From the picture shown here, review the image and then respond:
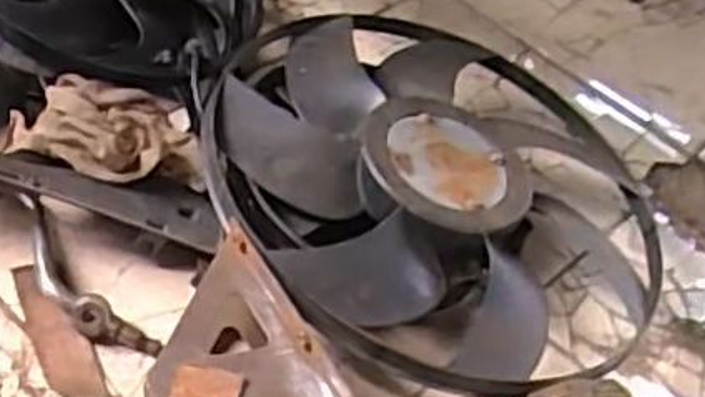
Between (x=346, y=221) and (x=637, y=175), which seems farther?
(x=637, y=175)

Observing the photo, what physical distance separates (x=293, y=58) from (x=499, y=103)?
29.0cm

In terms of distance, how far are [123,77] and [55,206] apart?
5.50 inches

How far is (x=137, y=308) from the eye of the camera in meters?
0.86

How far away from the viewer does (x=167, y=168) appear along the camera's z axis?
0.89 meters

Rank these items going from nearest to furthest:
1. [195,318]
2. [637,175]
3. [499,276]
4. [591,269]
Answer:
[195,318]
[499,276]
[591,269]
[637,175]

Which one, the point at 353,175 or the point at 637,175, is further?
the point at 637,175

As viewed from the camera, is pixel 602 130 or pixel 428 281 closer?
pixel 428 281

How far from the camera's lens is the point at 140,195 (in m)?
0.88

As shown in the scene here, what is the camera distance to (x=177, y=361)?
785mm

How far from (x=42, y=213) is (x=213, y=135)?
17.2 centimetres

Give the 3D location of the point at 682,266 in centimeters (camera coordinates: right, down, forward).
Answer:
(33.3, 6.9, 107.6)

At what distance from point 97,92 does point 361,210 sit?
0.27m

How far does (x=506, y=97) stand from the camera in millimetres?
1176

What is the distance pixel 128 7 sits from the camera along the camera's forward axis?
3.121ft

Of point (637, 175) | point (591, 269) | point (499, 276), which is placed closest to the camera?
point (499, 276)

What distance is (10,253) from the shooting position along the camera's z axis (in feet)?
2.73

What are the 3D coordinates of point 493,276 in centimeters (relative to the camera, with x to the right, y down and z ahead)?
(12.5, 7.1, 93.0)

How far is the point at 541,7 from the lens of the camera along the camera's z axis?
130.0cm

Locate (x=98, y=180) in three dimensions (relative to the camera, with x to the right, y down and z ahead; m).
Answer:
(-0.224, -0.016, 0.855)

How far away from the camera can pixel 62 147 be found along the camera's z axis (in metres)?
0.84

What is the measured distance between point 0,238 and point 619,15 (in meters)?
0.85

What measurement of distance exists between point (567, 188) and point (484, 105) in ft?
0.47
